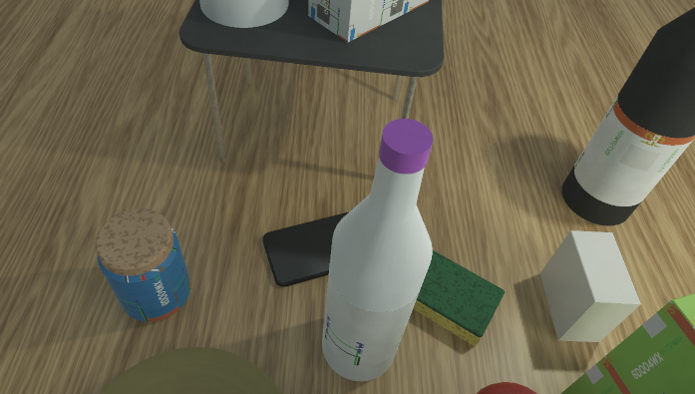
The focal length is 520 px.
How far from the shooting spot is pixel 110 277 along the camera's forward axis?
46.7 cm

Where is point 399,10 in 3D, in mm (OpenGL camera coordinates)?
(57, 206, -571)

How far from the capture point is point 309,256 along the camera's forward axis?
590 mm

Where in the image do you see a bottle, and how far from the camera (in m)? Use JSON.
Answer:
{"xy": [664, 105], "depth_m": 0.522}

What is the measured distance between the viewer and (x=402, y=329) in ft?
1.484

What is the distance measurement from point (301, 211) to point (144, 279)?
0.727ft

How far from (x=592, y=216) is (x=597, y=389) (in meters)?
0.262

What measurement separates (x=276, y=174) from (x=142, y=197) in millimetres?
170

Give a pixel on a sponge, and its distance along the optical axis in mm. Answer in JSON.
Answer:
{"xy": [458, 298], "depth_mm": 551}

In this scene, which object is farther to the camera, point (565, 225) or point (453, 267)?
point (565, 225)

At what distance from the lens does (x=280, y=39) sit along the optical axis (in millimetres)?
536

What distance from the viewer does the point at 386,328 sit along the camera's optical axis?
1.393 feet

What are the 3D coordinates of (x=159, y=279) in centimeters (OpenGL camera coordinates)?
(-17.6, -7.7, -48.0)

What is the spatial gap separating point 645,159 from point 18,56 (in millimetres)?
878

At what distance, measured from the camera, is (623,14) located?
98.9 centimetres

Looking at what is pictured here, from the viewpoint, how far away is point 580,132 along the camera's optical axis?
0.771 m

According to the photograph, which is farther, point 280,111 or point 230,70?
point 230,70

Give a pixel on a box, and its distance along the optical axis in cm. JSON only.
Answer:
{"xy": [587, 286], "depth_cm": 50.6}

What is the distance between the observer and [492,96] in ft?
2.650

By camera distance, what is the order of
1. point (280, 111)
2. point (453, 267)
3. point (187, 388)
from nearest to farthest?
point (187, 388), point (453, 267), point (280, 111)
